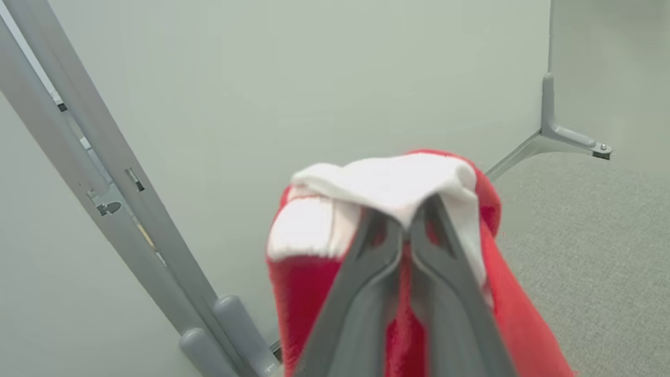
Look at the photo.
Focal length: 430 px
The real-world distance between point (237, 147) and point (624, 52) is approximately 1770 millimetres.
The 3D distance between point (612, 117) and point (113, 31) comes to 1416 millimetres.
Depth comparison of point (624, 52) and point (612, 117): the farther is point (624, 52).
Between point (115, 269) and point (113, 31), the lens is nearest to point (113, 31).
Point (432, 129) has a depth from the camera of 876 millimetres.
